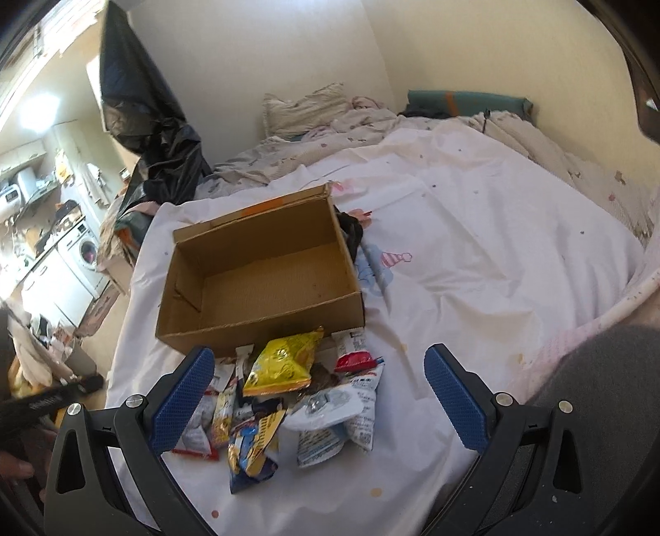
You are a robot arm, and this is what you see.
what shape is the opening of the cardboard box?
It's rectangular.
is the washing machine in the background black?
No, the washing machine is white.
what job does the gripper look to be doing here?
Probably packing the wrappers into the box
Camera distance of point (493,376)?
21 cm
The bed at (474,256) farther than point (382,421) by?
11 cm
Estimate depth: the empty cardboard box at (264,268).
45 cm
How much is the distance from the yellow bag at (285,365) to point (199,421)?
15 cm
